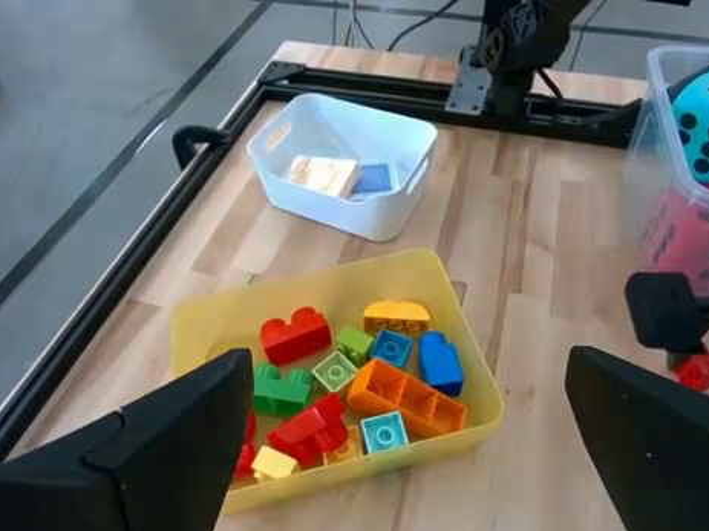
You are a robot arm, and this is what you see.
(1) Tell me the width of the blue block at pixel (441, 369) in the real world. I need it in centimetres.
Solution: 3.6 cm
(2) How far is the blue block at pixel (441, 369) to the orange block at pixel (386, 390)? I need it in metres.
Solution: 0.056 m
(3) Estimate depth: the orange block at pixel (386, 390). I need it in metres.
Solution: 0.418 m
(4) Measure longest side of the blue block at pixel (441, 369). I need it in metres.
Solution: 0.059 m
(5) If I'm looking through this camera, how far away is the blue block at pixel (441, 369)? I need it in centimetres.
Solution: 43.9 cm
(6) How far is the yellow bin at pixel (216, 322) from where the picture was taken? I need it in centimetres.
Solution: 48.3 cm
